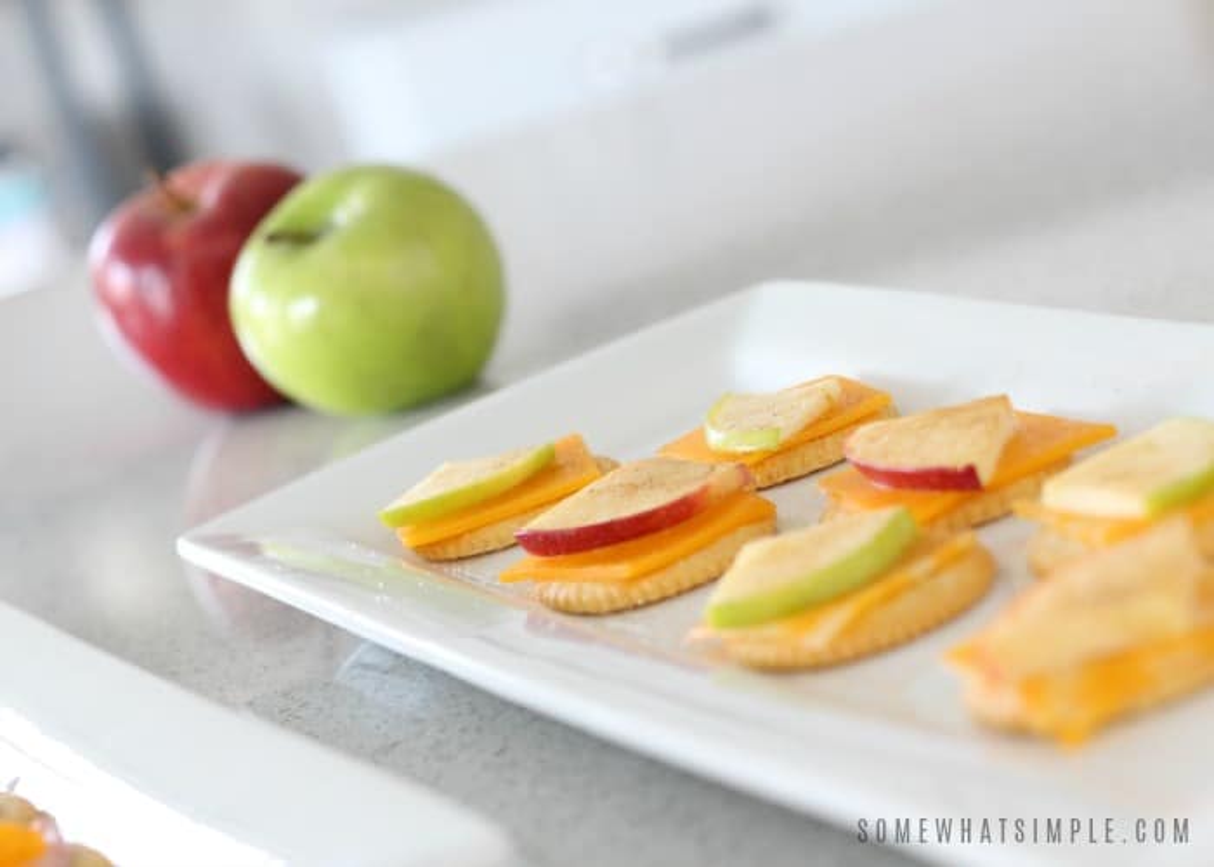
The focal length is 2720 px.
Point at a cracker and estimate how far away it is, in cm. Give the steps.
Location: (878, 621)
Endpoints: (750, 666), (992, 576)
Apparent span = √((992 - 750)² + (666 - 576)²) = 258 px
Real span ≈ 4.8 cm
Depth = focal length · real span / apparent span = 2720 · 4.8 / 258 = 50.6 cm
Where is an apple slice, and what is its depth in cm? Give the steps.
Location: (632, 505)
Endpoints: (519, 541), (746, 469)
Apparent span = √((746 - 519)² + (541 - 469)²) = 238 px
Real span ≈ 5.0 cm
Depth = focal length · real span / apparent span = 2720 · 5.0 / 238 = 57.1 cm
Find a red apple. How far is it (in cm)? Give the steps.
Location: (186, 274)
Endpoints: (182, 394), (191, 163)
Apparent span = √((191 - 182)² + (394 - 163)²) = 231 px
Real span ≈ 7.1 cm
Depth = focal length · real span / apparent span = 2720 · 7.1 / 231 = 83.6 cm
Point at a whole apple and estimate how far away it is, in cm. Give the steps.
Location: (370, 292)
Endpoints: (234, 316), (498, 267)
Apparent span = √((498 - 234)² + (316 - 267)²) = 269 px
Real span ≈ 7.6 cm
Depth = focal length · real span / apparent span = 2720 · 7.6 / 269 = 76.8 cm
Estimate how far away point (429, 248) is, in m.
0.77
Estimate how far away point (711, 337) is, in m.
0.72
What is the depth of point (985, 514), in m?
0.54
